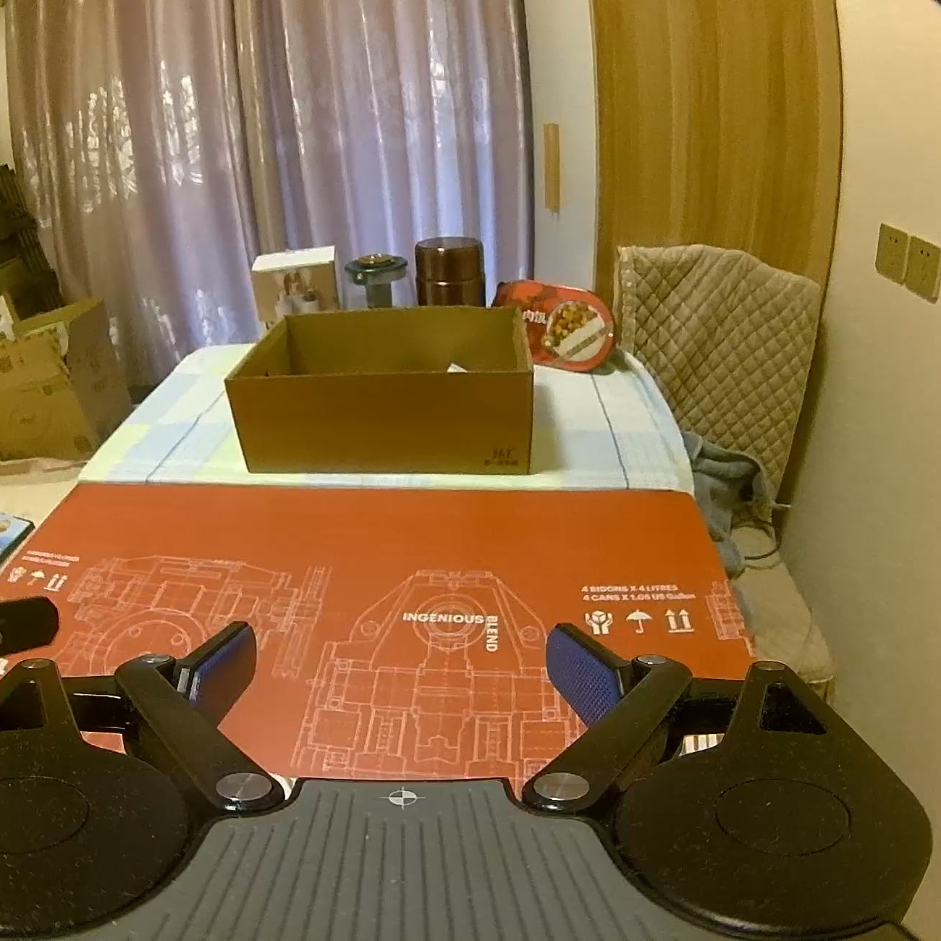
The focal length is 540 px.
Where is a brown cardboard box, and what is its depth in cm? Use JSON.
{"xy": [340, 390], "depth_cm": 54.9}
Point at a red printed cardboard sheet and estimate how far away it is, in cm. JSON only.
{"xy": [401, 615], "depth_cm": 44.7}
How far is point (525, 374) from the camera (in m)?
0.52
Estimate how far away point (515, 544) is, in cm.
50.6
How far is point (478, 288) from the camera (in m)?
0.78
